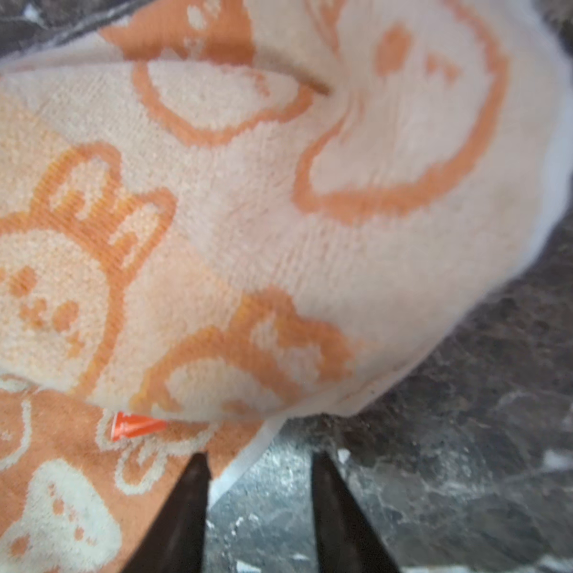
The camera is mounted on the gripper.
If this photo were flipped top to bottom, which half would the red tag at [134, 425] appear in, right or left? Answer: left
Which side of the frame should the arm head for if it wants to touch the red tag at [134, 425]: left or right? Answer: left
